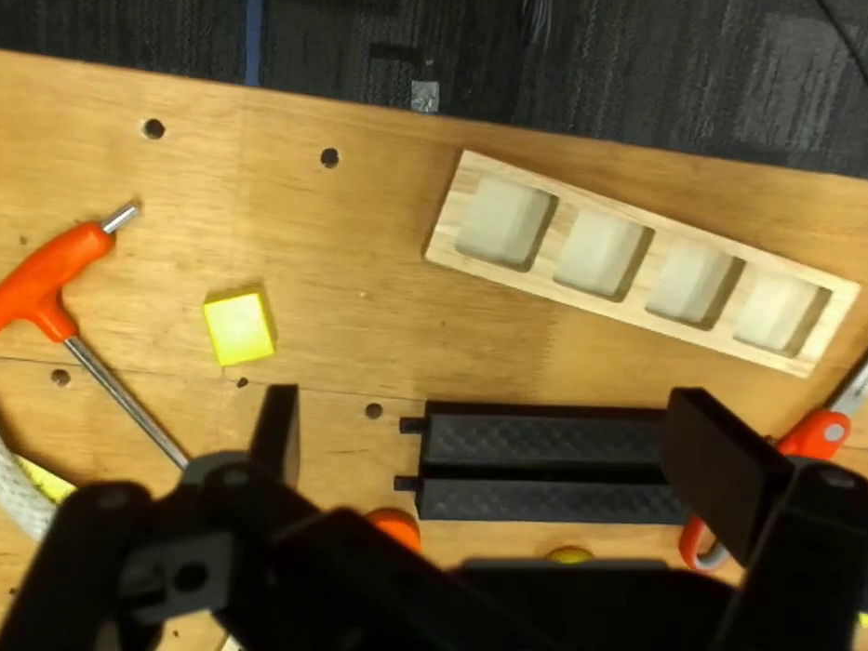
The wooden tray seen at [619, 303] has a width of 5.4 cm.
